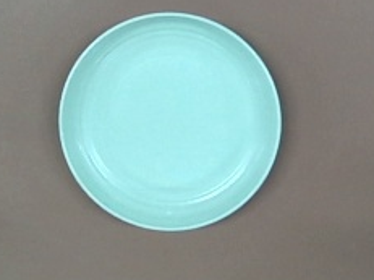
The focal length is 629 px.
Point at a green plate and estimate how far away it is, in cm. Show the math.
Pixel: (169, 120)
Endpoints: (59, 121), (282, 121)
Apparent span = 282 - 59 = 223 px
Physical span: about 20.0 cm
Depth = focal length * physical span / apparent span = 629 * 20.0 / 223 = 56.4 cm
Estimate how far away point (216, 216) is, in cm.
57.6
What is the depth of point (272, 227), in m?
0.597
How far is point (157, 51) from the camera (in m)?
0.570
